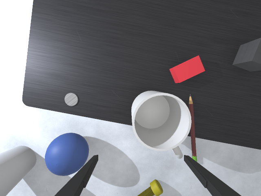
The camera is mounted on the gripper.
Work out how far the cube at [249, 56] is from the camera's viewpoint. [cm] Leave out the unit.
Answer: 20.3
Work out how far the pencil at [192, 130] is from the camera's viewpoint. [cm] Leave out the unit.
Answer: 23.6
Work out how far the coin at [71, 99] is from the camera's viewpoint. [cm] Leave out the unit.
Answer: 23.5
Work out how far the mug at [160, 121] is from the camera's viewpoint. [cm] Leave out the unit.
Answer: 23.8
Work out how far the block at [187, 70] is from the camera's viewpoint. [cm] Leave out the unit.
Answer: 21.2
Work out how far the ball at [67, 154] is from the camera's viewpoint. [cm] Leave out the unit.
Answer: 18.4
